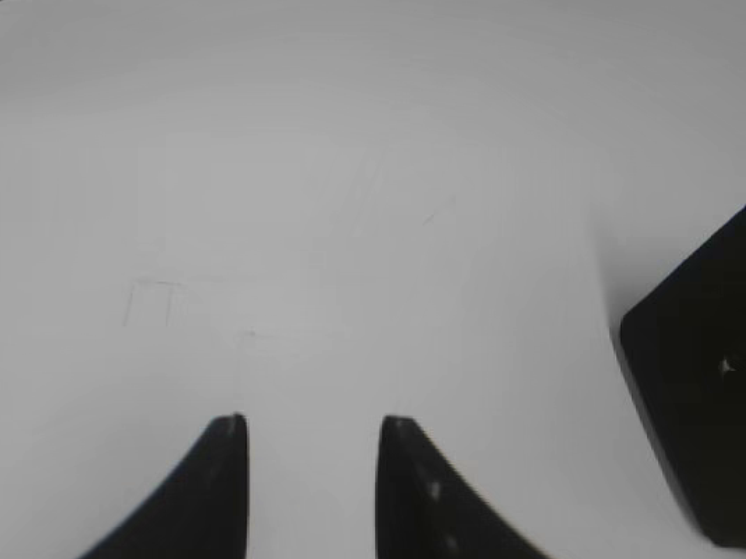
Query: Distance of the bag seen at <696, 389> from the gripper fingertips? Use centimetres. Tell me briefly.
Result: 27.9 cm.
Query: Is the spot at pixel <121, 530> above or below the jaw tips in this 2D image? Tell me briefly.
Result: In the 2D image, the spot at pixel <121, 530> is below the jaw tips.
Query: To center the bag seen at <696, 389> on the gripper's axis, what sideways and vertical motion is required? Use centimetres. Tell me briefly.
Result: Move 18.4 cm right and 8.9 cm down.
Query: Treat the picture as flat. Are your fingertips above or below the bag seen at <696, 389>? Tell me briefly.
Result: In the picture, the fingertips are below the bag seen at <696, 389>.
